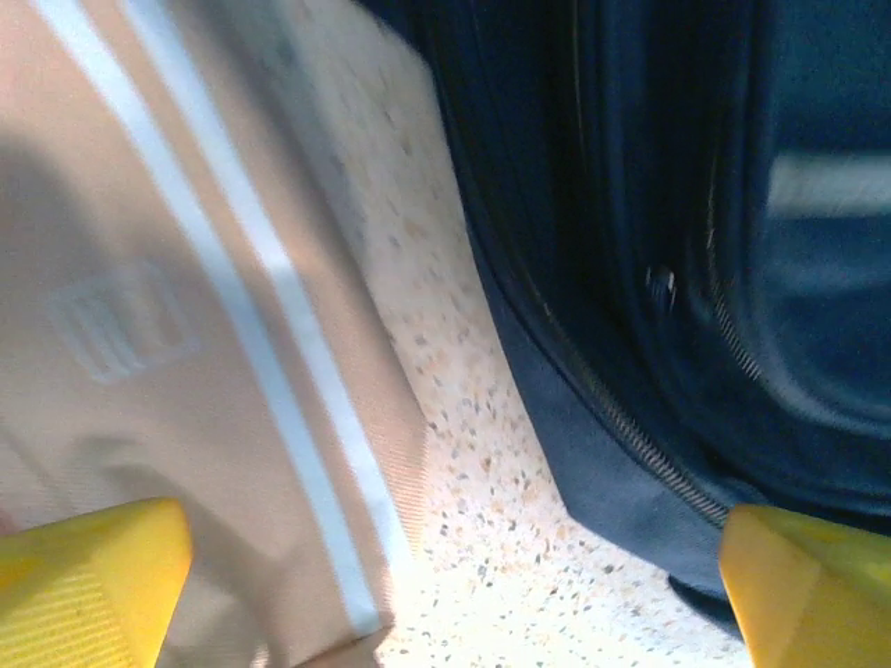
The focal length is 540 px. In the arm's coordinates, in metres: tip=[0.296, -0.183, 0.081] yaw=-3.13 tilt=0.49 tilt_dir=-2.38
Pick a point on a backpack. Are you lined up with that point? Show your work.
Backpack: pixel (673, 166)
Going straight down, the gripper lands at: (366, 418)
Offset right in the picture ≈ 0.056 m
Offset up in the picture ≈ 0.066 m
Picture right, in the arm's axes = (cos(yaw), sin(yaw)) = (cos(-3.13), sin(-3.13)) = (-1.000, -0.012)
Picture up, in the arm's axes = (-sin(yaw), cos(yaw)) = (0.012, -1.000)
Move = offset right · picture right + offset up · picture up = 0.056 · (-1.000, -0.012) + 0.066 · (0.012, -1.000) = (-0.055, -0.067) m
Goal = tip + move = (0.296, -0.183) + (-0.055, -0.067) = (0.241, -0.250) m
Length of the move = √((-0.055)² + (-0.067)²) = 0.087 m
Lined up (within 0.02 m)? 0.087 ≥ 0.02, so no
